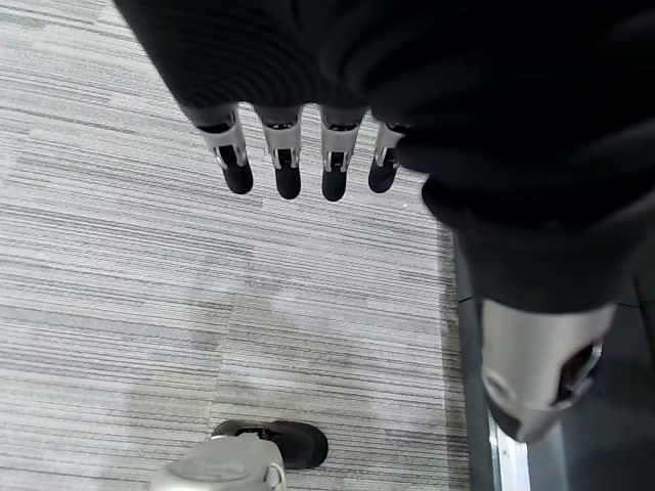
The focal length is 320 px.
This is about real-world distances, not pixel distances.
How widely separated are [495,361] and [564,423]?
57.6 cm

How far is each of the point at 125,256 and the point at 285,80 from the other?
2.120 feet

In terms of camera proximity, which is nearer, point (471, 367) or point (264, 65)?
point (264, 65)

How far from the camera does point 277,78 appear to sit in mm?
68

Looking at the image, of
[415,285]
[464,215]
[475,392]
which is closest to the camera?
[464,215]

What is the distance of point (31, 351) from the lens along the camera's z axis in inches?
20.01

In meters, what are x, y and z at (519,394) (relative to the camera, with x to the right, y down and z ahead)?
(0.035, 0.025, 0.061)

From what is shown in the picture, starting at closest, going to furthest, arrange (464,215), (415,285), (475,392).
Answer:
(464,215) < (475,392) < (415,285)

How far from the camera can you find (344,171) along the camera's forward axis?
172 mm

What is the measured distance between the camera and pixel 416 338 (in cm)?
65.6

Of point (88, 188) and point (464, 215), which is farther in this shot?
point (88, 188)

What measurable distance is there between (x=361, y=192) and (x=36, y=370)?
674mm

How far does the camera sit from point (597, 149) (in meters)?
0.041

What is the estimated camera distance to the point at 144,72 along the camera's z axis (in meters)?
0.747

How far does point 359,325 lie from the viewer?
0.640m

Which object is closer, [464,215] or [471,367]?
[464,215]

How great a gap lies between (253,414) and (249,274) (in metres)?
0.252

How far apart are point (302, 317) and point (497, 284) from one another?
0.585 m

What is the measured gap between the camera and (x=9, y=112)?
0.645 m

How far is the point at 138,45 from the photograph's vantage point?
77.3 centimetres

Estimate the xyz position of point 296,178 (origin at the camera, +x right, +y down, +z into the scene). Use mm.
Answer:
(-24, -51, 195)

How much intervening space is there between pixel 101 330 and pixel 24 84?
58.0 centimetres

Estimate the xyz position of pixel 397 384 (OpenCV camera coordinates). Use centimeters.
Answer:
(12.0, 23.4, 61.8)
